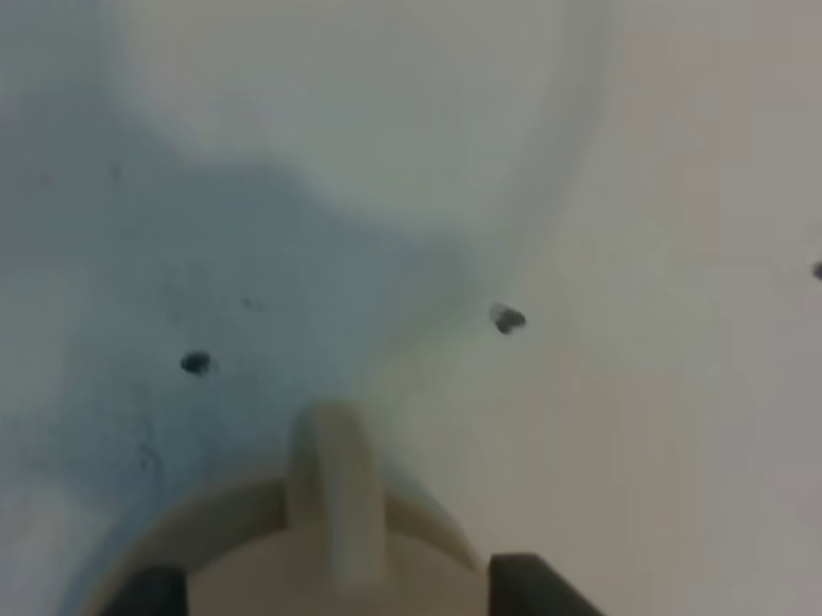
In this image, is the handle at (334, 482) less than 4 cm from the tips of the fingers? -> No
